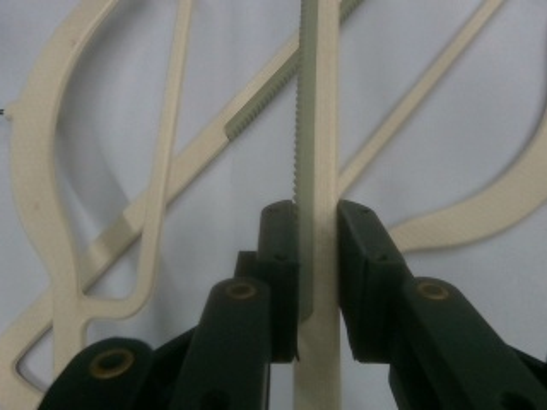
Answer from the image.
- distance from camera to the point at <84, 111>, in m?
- 0.164 metres
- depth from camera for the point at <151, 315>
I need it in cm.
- 14.5 centimetres
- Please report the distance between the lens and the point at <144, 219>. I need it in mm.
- 155 millimetres
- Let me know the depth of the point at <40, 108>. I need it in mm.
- 152 millimetres
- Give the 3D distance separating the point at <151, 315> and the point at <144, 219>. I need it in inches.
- 1.5 inches
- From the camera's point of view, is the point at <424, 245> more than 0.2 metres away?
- No
